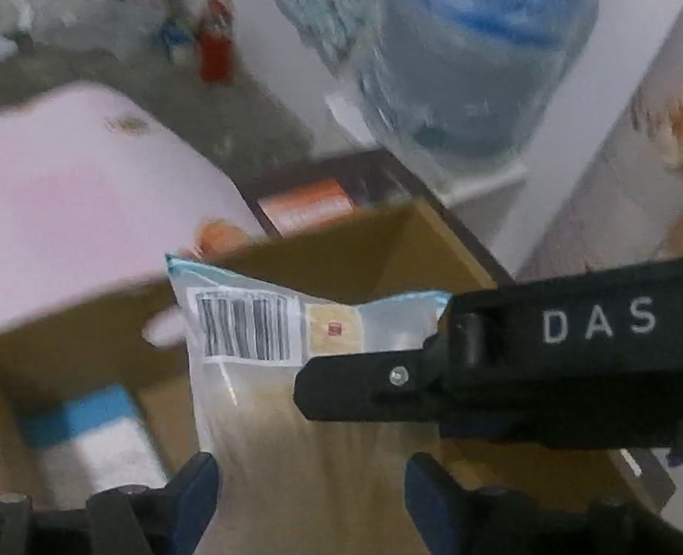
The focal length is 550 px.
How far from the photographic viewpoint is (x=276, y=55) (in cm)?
136.2

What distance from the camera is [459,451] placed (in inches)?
14.20

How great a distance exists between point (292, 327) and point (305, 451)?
3.8 centimetres

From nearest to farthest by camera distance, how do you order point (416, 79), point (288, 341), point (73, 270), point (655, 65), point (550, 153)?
point (288, 341) < point (73, 270) < point (655, 65) < point (416, 79) < point (550, 153)

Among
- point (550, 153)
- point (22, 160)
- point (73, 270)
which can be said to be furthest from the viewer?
point (550, 153)

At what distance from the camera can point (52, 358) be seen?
0.857ft

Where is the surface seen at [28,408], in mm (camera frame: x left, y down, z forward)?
(180, 72, 275)

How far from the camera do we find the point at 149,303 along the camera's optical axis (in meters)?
0.28

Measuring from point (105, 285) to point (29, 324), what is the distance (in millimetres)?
159

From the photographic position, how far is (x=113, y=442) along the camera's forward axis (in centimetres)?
29.0

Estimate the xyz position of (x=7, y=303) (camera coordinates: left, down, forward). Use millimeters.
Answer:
(247, 14, 357)

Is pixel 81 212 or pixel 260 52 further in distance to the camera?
pixel 260 52

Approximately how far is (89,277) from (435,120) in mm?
480

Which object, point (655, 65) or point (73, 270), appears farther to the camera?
point (655, 65)

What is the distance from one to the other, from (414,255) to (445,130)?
39.1 centimetres

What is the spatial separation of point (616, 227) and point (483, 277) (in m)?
0.35

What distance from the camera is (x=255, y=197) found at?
0.56 metres

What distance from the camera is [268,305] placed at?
16.7cm

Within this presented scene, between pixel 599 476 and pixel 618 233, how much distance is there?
390mm

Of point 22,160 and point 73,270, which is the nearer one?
point 73,270

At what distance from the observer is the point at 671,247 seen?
1.743ft

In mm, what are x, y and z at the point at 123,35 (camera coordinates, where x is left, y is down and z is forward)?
(625, -725, 1428)

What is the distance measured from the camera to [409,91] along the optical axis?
686 mm
